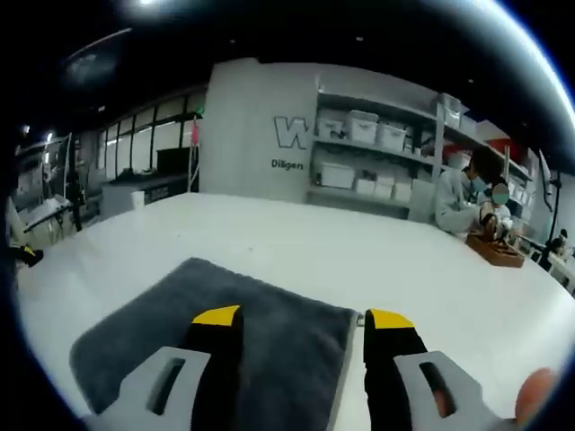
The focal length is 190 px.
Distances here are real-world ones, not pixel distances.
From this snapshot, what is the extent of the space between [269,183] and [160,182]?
1527 millimetres

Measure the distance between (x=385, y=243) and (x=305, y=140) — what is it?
2.22 metres

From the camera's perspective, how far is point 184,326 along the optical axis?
0.20 meters

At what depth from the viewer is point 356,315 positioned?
0.26 metres

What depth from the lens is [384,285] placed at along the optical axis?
1.206 ft

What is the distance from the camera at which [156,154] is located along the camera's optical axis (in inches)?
123.19

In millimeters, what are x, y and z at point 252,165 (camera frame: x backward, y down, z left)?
(-2593, -845, 674)

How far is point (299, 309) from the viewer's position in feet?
0.85

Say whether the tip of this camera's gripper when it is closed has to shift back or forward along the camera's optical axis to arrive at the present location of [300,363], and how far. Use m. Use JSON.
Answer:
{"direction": "forward", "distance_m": 0.048}

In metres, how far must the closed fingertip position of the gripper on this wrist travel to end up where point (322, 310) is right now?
0.16

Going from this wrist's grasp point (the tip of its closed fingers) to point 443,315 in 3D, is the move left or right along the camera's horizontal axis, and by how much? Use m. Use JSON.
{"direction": "right", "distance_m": 0.272}

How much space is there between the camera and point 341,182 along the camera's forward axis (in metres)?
2.21

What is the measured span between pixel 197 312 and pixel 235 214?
0.55 m

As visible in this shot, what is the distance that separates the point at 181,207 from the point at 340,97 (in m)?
1.92

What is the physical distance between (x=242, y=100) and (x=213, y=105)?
0.44 m

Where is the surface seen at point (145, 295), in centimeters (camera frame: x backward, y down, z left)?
(-22.5, 12.0, 25.7)

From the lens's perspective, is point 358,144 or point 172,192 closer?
point 358,144

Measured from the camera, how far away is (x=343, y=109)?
2.18m

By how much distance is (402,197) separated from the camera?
7.077 feet

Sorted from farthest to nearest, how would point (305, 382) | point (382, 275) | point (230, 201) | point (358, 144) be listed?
point (358, 144)
point (230, 201)
point (382, 275)
point (305, 382)

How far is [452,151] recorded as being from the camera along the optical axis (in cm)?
208.2

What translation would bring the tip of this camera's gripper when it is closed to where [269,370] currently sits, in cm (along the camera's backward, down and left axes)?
(-3.5, 10.7, 4.4)

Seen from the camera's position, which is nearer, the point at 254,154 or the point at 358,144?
the point at 358,144

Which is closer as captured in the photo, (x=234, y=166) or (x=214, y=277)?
(x=214, y=277)

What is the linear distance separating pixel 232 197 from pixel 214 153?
6.007 feet

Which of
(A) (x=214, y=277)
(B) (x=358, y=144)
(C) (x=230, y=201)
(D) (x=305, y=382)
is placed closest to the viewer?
(D) (x=305, y=382)

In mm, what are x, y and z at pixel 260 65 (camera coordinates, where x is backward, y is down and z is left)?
(-2008, -2333, 567)
